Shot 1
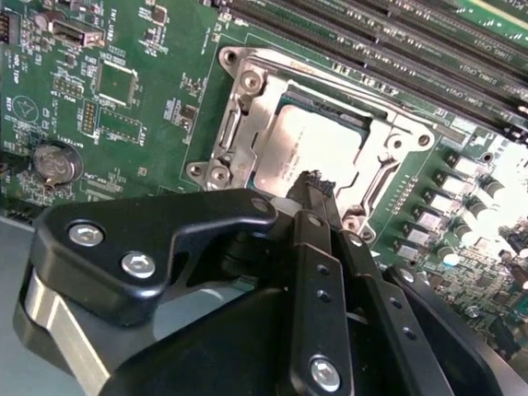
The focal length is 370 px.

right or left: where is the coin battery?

left

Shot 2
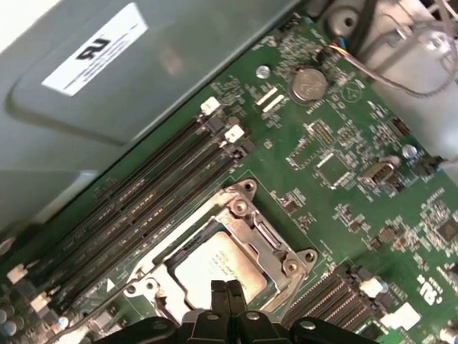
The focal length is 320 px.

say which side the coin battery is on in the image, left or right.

right

